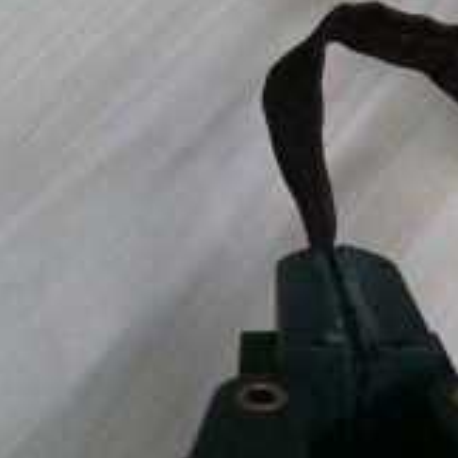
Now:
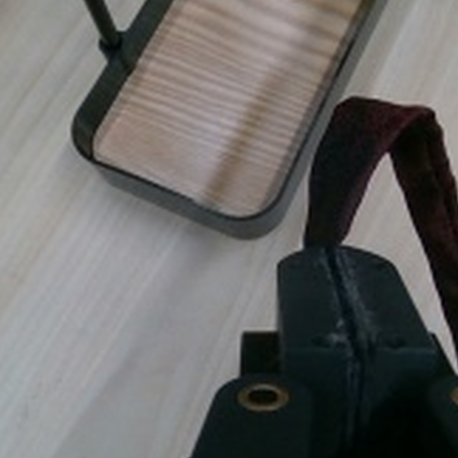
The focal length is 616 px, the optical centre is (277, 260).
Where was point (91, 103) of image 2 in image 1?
out of view
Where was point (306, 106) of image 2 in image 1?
out of view
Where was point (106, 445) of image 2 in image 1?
[84, 258]
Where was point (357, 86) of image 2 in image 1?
out of view
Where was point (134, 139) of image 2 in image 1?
out of view
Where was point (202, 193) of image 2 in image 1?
out of view
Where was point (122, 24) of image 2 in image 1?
out of view
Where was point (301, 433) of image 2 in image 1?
on the gripper
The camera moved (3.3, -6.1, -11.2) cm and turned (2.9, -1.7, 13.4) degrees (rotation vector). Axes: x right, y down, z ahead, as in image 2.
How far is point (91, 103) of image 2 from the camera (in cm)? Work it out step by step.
Match in image 1: out of view, so can't triangulate
Estimated depth ≈ 27.4 cm
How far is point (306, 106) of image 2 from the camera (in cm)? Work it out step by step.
Match in image 1: out of view, so can't triangulate
Estimated depth ≈ 28.7 cm
